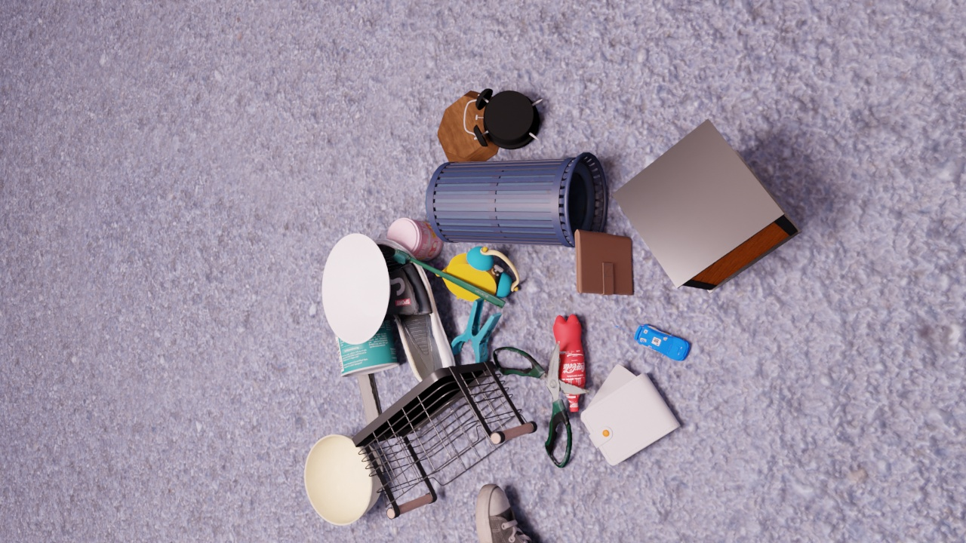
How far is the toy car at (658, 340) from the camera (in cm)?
95.1
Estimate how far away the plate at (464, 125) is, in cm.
114.6
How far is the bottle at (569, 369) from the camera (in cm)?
102.1
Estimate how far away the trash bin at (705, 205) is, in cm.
86.8
